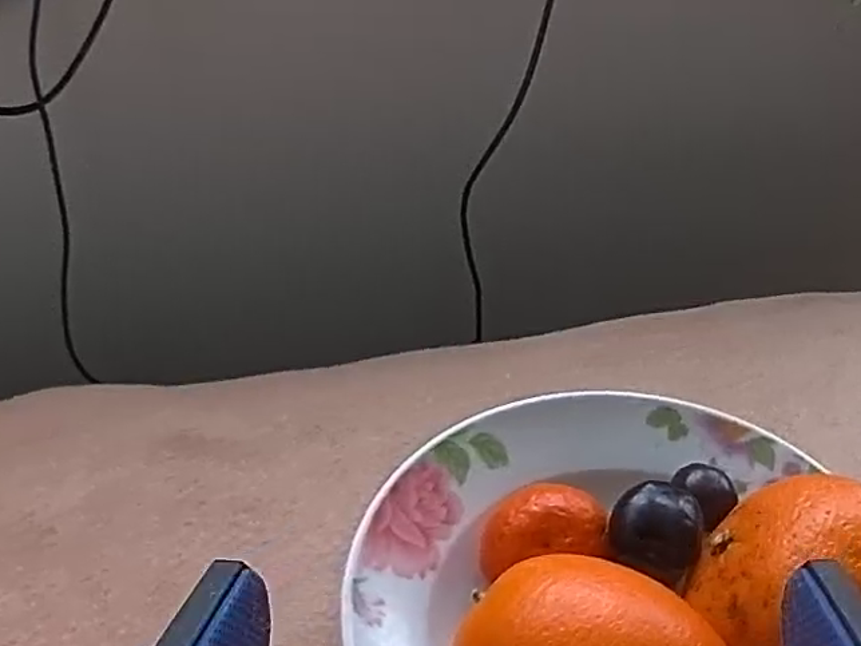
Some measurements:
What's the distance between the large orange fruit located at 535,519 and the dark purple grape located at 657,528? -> About 36mm, straight-line.
